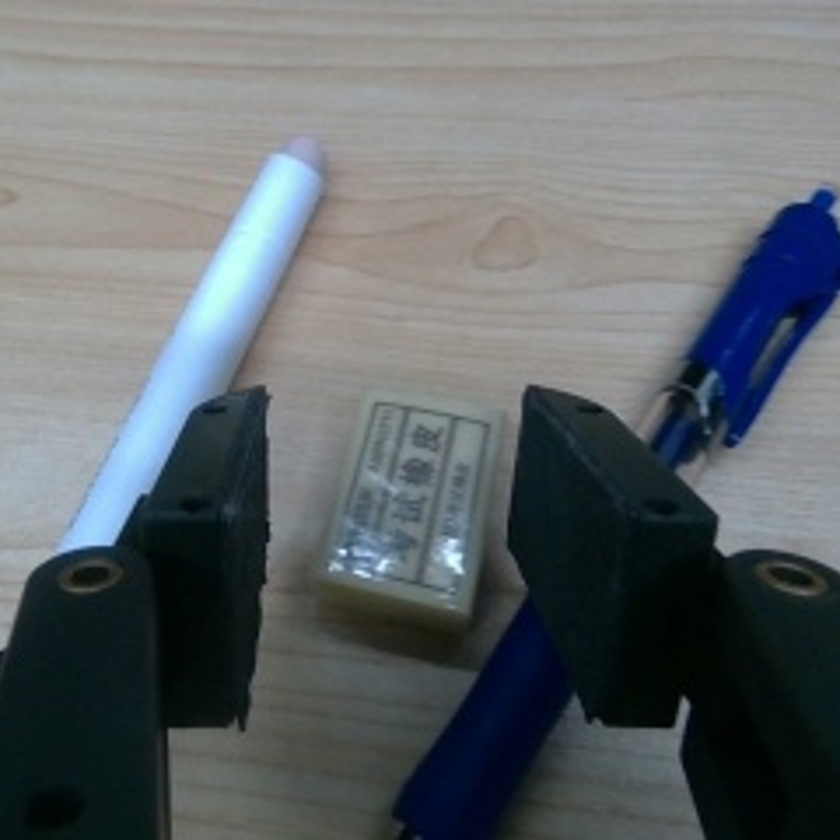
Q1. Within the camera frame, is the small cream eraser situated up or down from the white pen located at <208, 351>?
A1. down

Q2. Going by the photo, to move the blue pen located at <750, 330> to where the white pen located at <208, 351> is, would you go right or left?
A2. left

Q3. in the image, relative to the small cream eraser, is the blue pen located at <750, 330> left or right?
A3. right

